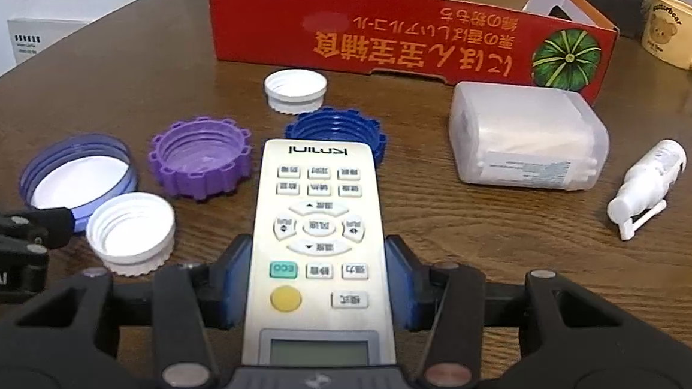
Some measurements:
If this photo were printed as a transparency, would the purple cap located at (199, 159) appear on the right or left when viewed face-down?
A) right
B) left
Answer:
A
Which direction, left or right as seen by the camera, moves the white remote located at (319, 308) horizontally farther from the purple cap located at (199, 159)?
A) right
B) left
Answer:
A
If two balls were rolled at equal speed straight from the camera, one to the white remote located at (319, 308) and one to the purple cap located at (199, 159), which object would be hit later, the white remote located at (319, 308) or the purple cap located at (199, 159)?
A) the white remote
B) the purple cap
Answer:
B
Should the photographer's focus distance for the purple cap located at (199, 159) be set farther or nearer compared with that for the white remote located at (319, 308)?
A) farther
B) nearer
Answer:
A
